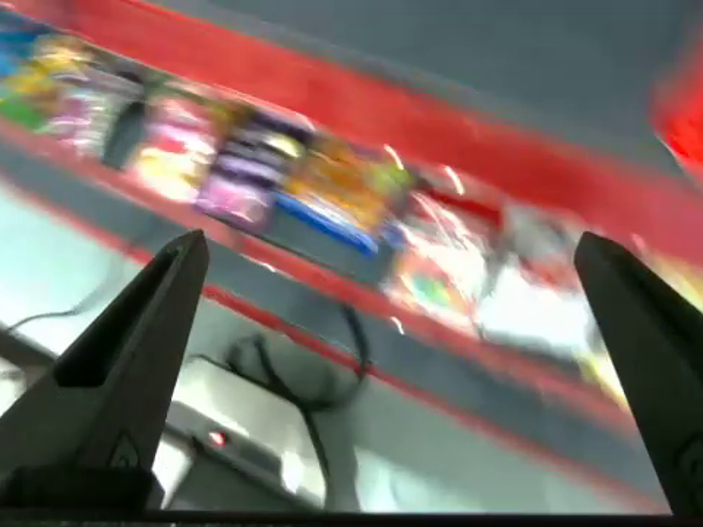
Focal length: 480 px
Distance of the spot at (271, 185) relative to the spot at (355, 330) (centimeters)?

They're about 45 cm apart.

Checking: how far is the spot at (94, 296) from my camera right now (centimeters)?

Around 119 cm.

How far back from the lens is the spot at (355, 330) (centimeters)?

Approximately 104 cm.

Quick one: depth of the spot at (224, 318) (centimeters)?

The camera is 115 cm from the spot at (224, 318).

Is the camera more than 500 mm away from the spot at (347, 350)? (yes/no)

yes

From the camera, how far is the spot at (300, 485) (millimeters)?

837 mm.

